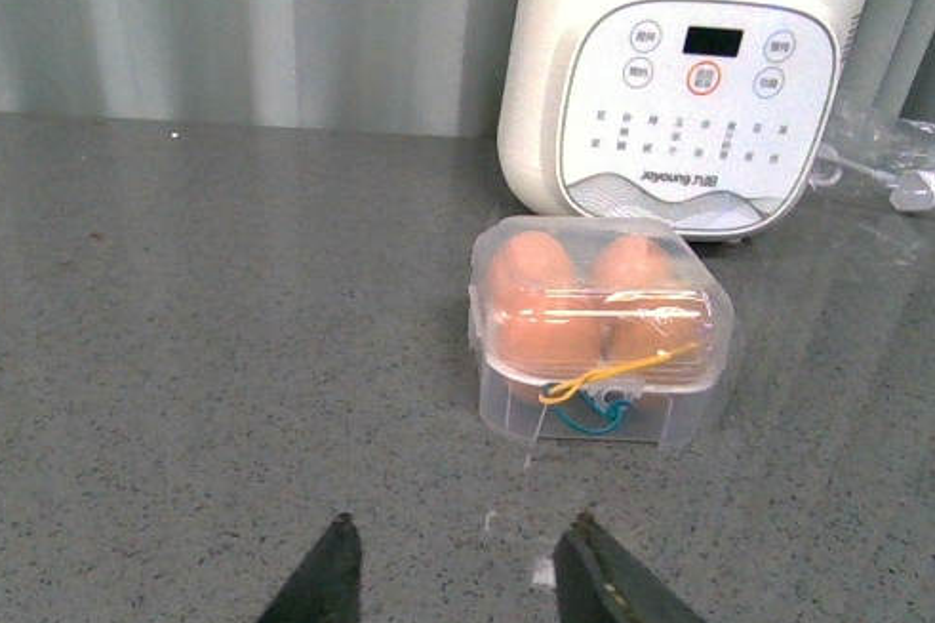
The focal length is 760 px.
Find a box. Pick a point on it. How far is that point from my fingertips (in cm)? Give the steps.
Where the fingertips would meet: pixel (452, 541), depth ≈ 10.2 cm
Box: pixel (600, 330), depth ≈ 29.9 cm
Forward = object depth - fingertip depth = 29.9 - 10.2 = 19.7 cm
Right of the fingertips ≈ 7.6 cm
Down from the fingertips ≈ -4.1 cm
Total distance = √(forward² + right² + down²) = √(19.7² + 7.6² + (-4.1)²) = 21.5 cm
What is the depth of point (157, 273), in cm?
44.5
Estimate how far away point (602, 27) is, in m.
0.428
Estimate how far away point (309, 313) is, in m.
0.408
